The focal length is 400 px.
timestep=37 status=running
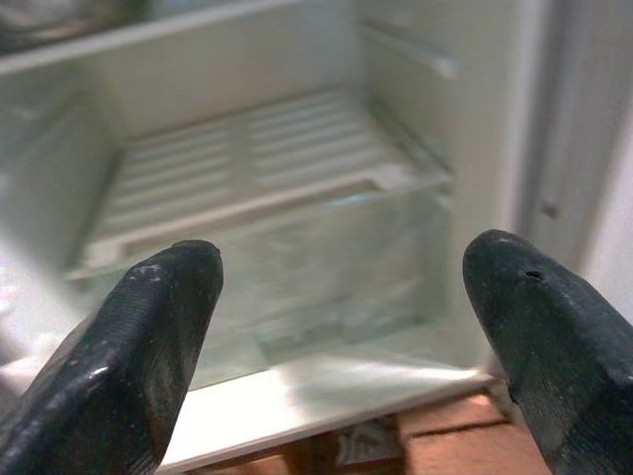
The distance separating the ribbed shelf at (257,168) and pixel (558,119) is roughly 26.7 cm.
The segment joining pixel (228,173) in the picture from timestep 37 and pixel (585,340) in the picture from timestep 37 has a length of 38.4 cm.
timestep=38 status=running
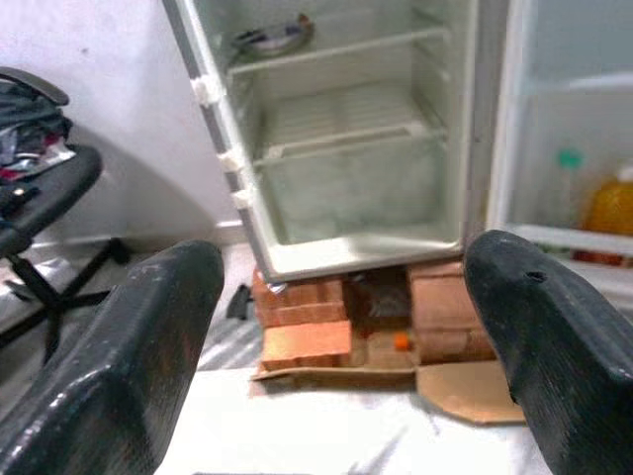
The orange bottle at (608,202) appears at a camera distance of 56.8 cm.
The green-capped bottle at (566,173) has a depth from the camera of 58.9 cm.
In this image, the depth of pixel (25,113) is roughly 91.2 cm.
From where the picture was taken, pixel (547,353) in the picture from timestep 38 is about 6.8 cm away.
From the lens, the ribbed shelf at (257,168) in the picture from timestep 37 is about 40.5 cm away.
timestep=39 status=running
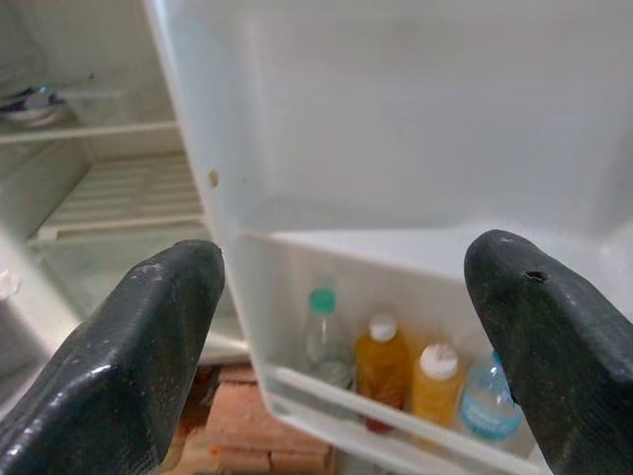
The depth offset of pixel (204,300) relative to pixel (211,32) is -21.9 cm.
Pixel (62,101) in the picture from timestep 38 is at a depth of 96.1 cm.
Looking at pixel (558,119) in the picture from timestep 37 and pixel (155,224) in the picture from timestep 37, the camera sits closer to pixel (558,119) in the picture from timestep 37.
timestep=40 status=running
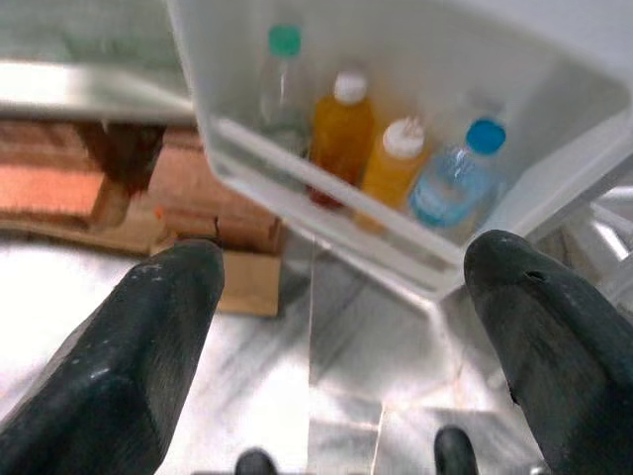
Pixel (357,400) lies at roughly 69.9 cm from the camera.
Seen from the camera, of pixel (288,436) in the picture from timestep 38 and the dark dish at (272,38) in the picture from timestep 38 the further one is pixel (288,436) in the picture from timestep 38.
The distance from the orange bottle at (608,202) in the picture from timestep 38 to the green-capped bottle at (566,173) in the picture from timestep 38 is 6.7 cm.
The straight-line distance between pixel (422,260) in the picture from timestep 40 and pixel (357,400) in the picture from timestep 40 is 36.2 cm.
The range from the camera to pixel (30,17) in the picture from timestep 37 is 27.0 cm.
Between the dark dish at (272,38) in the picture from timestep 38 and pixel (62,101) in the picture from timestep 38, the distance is 60.4 cm.
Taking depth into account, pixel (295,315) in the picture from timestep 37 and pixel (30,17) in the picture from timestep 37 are 34.5 cm apart.
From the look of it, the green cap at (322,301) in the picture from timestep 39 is 48.2 cm from the camera.
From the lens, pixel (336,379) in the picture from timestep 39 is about 52.6 cm away.
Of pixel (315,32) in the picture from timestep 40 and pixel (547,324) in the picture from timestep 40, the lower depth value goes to pixel (547,324) in the picture from timestep 40.
